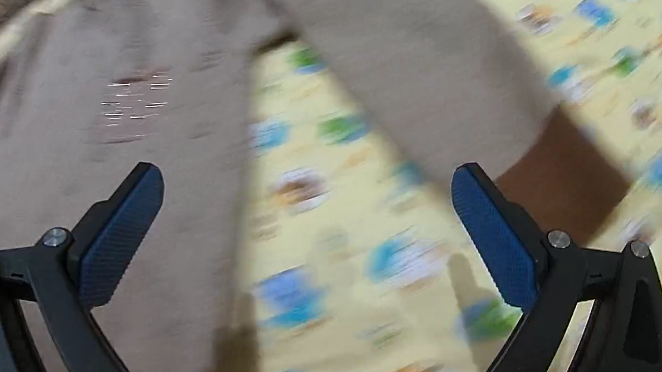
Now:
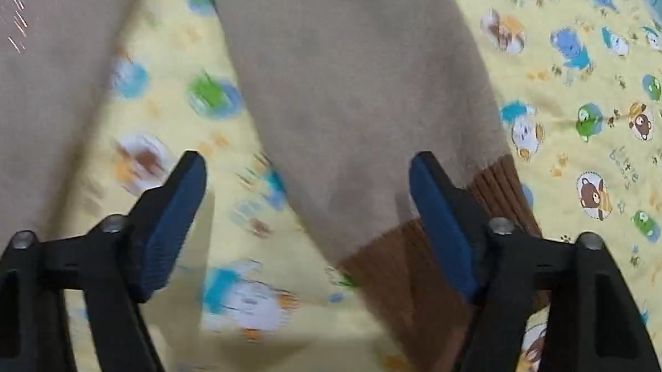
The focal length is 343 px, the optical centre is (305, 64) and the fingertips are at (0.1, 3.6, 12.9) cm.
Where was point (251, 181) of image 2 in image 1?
[389, 177]
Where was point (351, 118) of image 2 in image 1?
[447, 114]
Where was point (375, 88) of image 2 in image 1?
[457, 89]
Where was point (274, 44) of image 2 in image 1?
[378, 78]
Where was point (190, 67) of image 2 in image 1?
[316, 112]
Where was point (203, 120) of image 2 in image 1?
[339, 146]
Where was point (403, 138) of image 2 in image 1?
[486, 117]
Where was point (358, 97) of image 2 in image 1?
[447, 98]
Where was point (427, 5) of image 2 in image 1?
[474, 19]
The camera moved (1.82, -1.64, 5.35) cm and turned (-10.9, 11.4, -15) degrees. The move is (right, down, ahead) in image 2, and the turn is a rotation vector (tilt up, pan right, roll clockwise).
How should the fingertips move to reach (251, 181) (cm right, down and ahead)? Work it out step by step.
In image 1: (389, 177)
Lens distortion: small
With the camera's turn undone = (389, 177) rotated by (10.9, -11.4, 15) degrees = (296, 115)
Parallax in y = 115 - 181 = -66 px
Pixels from centre = 115 - 64 = 51 px
Depth = (focal length * move down - pixels from centre * move ahead) / parallax = (343 * (-1.64) - 51 * 5.35) / (-66) = (-562.52 - 272.85) / (-66) = -835.37 / (-66) = 12.7 cm
Right of the camera ~ -2.1 cm
Down from the camera ~ 4.6 cm
From the fingertips = (right, down, depth) - fingertips = (-2.1, 4.6, 12.7) - (0.1, 3.6, 12.9) = (-2.2, 1.0, -0.2) cm
Between the fingers? maybe
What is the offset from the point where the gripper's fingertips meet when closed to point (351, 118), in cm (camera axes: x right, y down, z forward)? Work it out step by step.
In image 1: (447, 114)
Lens distortion: too large to triangulate
Depth by eye ~ 14.8 cm
Right of the camera = (x - centre x) * depth / focal length = (351 - 305) * 14.8 / 343 = 2.0 cm
Down from the camera = (y - centre y) * depth / focal length = (118 - 64) * 14.8 / 343 = 2.3 cm
From the fingertips = (right, down, depth) - fingertips = (2.0, 2.3, 14.8) - (0.1, 3.6, 12.9) = (1.9, -1.3, 1.9) cm
Between the fingers? no
